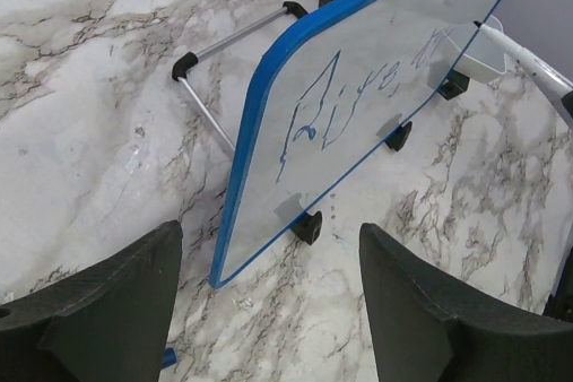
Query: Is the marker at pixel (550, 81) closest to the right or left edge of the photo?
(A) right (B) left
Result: (A)
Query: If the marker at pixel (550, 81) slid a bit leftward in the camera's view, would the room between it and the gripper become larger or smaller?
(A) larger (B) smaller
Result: (B)
